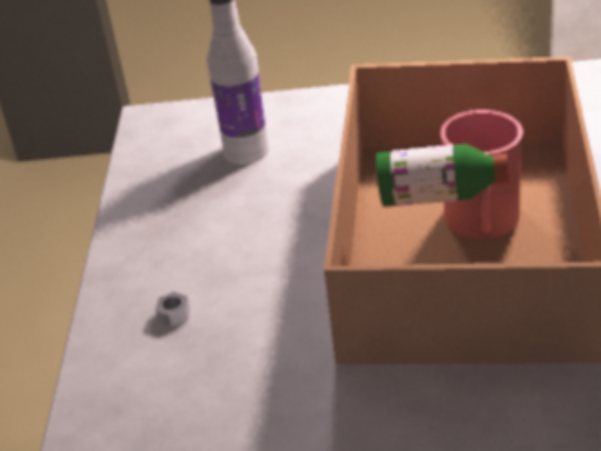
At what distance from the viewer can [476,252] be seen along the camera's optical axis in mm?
1110

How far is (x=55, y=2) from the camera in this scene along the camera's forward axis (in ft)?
7.385

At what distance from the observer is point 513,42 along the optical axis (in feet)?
8.951

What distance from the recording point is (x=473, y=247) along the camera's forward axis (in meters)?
1.117

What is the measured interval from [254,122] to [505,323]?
18.14 inches

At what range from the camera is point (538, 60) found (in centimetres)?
119.2

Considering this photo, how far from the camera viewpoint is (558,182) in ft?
3.920

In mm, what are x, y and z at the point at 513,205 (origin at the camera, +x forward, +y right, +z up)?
(1115, 233, 22)

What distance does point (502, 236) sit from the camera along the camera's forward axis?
112.7cm

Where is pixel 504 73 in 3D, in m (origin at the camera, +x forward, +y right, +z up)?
(1.207, 0.242, 0.181)

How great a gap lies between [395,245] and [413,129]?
0.651 feet

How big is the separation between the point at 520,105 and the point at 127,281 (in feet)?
1.673

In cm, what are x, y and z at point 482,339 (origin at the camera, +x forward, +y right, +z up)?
(96.4, 17.1, -10.7)

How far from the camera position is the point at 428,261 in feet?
3.630

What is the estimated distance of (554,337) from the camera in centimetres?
95.3
